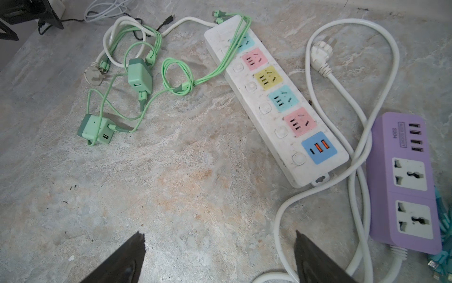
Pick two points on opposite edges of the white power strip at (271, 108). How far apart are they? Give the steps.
Physical span: about 23.3 cm
Edges: (233, 59), (328, 180)
Span in pixels = sqrt((328 - 233)^2 + (180 - 59)^2) = 154 px
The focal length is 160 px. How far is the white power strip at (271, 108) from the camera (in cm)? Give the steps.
Depth = focal length * physical span / span in pixels = 160 * 23.3 / 154 = 24.2 cm
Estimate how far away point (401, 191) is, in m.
0.192
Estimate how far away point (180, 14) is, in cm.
36.5
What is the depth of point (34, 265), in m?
0.247
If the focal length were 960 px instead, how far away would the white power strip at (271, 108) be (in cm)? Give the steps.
Depth = focal length * physical span / span in pixels = 960 * 23.3 / 154 = 145.2 cm
